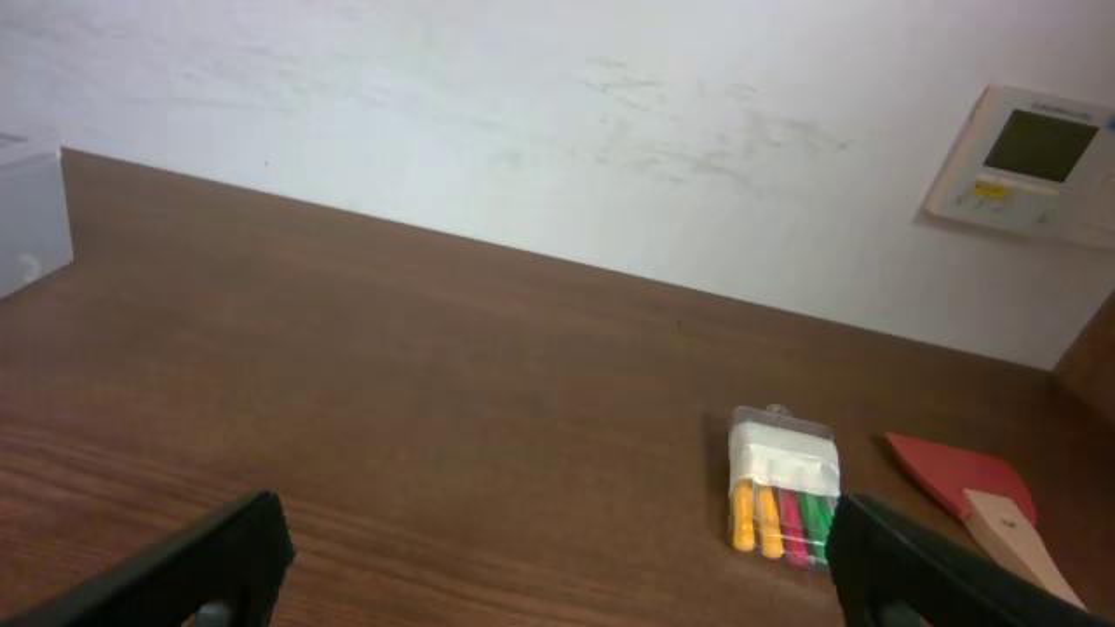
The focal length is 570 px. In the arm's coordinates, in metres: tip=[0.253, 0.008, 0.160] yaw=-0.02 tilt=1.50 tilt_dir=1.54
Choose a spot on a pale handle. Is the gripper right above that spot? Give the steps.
Pale handle: pixel (997, 523)
Where the gripper would land: below the picture
Offset right in the picture ≈ 0.326 m
Offset up in the picture ≈ 0.190 m
Picture right, in the arm's axes = (cos(yaw), sin(yaw)) = (cos(-0.02), sin(-0.02)) = (1.000, -0.020)
Picture up, in the arm's axes = (-sin(yaw), cos(yaw)) = (0.020, 1.000)
Move = offset right × picture right + offset up × picture up = 0.326 × (1.000, -0.020) + 0.190 × (0.020, 1.000) = (0.330, 0.183) m
Target = tip + move = (0.253, 0.008) + (0.330, 0.183) = (0.583, 0.191) m
Length of the move = √(0.330² + 0.183²) = 0.377 m
Lined up (within 0.02 m)? 0.377 ≥ 0.02, so no
